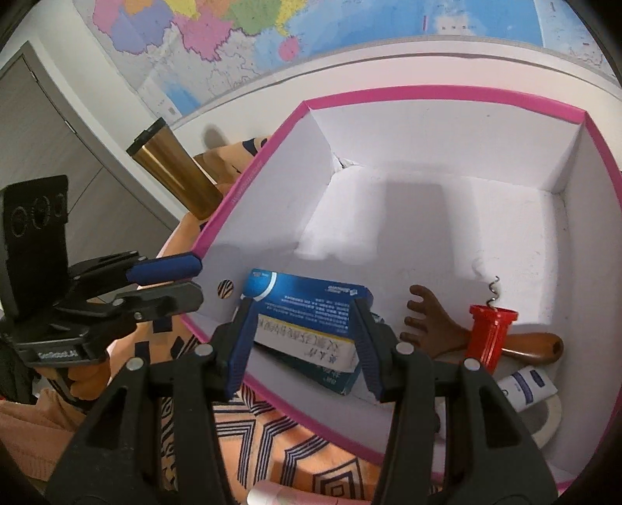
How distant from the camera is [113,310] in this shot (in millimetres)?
90

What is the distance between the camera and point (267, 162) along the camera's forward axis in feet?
0.69

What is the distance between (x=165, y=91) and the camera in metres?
0.38

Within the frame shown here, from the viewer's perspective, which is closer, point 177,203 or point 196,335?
point 196,335

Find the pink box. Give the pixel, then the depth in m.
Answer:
(249, 171), 0.199 m

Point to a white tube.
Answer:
(525,389)

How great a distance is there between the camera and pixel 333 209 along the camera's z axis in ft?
0.88

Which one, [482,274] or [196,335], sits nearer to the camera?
[196,335]

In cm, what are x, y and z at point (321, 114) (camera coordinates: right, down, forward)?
(2.2, -14.1, 23.4)

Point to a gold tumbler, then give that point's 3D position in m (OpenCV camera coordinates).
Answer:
(175,171), at (-0.208, -0.119, 0.343)

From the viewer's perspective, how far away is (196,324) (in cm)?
13.9

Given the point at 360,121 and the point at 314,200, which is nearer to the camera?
the point at 360,121

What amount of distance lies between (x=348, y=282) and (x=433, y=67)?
0.738 feet

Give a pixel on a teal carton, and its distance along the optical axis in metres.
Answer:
(338, 381), 0.152 metres

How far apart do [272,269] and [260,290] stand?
0.05 metres

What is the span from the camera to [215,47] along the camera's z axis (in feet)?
0.80

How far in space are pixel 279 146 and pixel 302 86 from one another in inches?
4.61

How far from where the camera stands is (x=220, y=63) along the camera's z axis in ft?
0.89

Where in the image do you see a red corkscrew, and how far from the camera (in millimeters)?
(492, 326), 100 millimeters

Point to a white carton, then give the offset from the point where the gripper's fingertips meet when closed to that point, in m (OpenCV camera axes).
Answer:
[307,307], offset (0.003, 0.009, 0.036)

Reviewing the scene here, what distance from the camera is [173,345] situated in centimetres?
27.0

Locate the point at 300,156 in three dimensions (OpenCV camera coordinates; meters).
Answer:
(-0.001, -0.092, 0.242)

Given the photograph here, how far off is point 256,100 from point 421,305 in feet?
1.15
